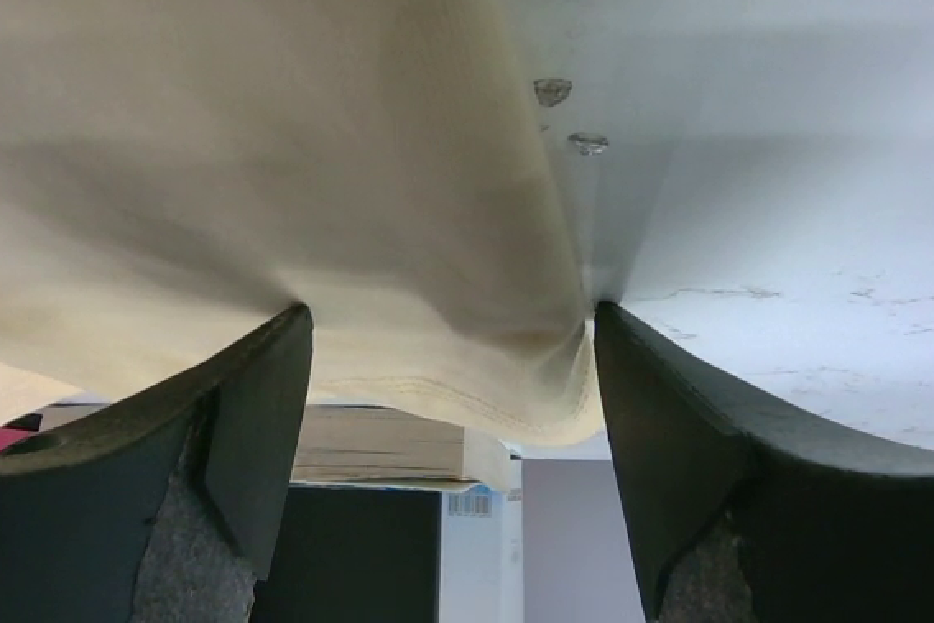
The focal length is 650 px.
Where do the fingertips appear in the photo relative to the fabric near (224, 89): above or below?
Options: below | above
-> below
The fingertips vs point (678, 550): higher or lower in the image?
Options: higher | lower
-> higher
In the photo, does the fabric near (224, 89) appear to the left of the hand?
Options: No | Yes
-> Yes
